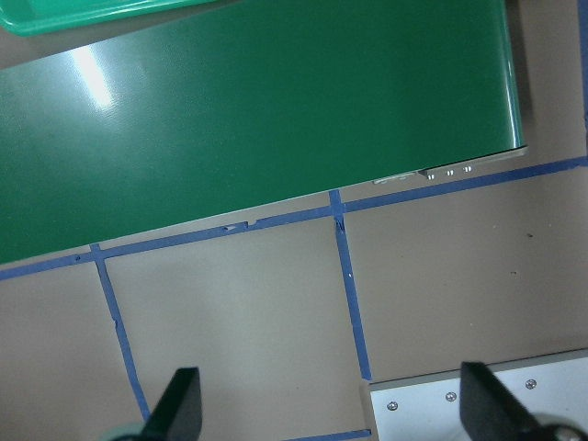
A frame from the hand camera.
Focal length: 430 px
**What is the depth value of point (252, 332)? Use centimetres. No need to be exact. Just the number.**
44

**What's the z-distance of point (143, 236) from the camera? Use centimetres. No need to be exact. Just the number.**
42

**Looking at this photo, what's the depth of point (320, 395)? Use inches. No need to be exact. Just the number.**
18

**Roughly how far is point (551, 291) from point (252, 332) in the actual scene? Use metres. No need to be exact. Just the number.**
0.30

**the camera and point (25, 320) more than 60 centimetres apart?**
No.

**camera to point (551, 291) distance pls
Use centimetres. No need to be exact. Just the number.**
42

